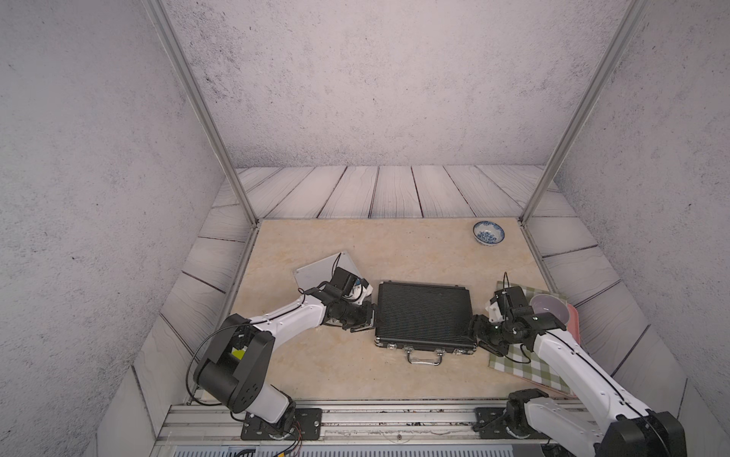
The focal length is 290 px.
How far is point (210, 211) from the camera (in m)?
0.965
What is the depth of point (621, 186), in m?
0.784
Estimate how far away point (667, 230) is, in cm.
66.2
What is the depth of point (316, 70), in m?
0.836
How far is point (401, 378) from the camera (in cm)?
82.6
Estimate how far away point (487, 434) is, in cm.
72.6
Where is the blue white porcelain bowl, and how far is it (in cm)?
(489, 234), 115.7 cm
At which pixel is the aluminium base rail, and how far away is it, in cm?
(307, 425), 74.0 cm
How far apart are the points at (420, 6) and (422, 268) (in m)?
0.780
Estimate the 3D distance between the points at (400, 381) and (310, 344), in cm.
29.4
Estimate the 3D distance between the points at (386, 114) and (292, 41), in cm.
33.0
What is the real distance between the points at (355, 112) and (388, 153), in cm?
18.9
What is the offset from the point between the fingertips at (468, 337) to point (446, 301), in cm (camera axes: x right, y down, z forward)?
-4.1, -8.7, 9.3
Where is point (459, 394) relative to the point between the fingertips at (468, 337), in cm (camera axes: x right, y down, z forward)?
-3.5, 14.6, -3.4
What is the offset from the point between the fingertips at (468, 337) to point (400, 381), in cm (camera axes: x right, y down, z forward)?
-19.9, 12.2, -0.8
